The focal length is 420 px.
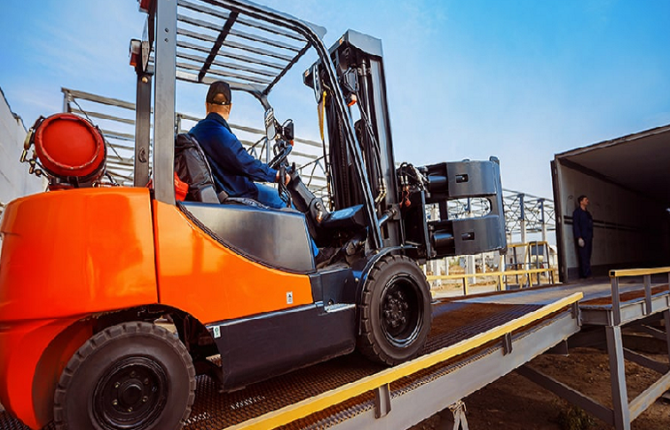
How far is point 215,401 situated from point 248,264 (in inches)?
40.1

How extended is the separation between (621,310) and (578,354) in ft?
14.6

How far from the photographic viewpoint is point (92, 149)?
1.92 metres

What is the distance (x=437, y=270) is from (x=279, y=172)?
24739 mm

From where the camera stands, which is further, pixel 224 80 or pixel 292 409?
pixel 224 80

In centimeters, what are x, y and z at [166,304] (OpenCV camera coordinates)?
(-75, 40, 192)

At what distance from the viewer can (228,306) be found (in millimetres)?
2122

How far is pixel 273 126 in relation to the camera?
3.34 metres

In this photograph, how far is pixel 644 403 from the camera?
4735 millimetres

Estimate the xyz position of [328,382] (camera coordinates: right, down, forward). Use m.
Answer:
(-0.04, 1.04, 2.65)

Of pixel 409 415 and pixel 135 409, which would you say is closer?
pixel 135 409

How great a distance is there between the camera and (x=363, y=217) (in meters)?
3.02

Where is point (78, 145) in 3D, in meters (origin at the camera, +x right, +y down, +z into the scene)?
(-1.11, -0.30, 1.88)

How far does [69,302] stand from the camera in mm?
1745

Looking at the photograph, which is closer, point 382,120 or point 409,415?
point 409,415

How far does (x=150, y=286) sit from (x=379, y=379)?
49.6 inches

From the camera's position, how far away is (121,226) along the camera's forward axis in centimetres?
188

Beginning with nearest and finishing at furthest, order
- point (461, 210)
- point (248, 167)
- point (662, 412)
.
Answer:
1. point (248, 167)
2. point (662, 412)
3. point (461, 210)

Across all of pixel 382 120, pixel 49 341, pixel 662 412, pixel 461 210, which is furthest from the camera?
pixel 461 210

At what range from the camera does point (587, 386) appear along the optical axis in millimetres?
6719

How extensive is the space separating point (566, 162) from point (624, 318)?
16.6 feet

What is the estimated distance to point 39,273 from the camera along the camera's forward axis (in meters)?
1.75

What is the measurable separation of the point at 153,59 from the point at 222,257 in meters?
1.72
